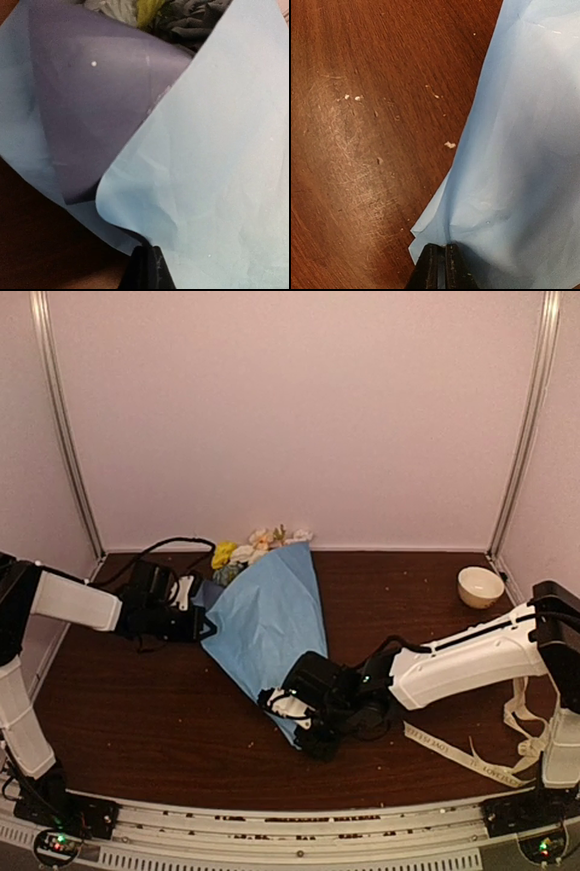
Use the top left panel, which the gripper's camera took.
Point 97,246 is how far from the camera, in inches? 4.6 in
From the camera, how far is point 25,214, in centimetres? 10.4 cm
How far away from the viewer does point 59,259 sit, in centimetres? 10.4 cm
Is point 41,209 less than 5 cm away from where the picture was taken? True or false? false
